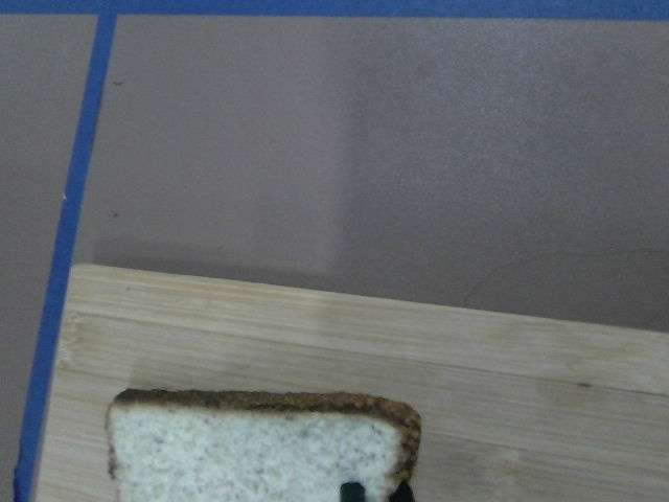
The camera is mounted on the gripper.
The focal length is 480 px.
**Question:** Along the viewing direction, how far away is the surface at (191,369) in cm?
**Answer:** Somewhere near 18.1 centimetres.

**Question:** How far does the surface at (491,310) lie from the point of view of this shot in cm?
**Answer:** The surface at (491,310) sits about 17.7 centimetres away.

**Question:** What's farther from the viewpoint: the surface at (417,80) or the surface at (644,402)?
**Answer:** That would be the surface at (417,80).

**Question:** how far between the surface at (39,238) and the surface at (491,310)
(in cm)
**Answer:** Best guess: 19.9 centimetres.

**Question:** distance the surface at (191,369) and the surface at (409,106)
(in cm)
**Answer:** roughly 13.2 centimetres

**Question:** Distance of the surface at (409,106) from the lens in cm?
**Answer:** It's 19.3 centimetres away.

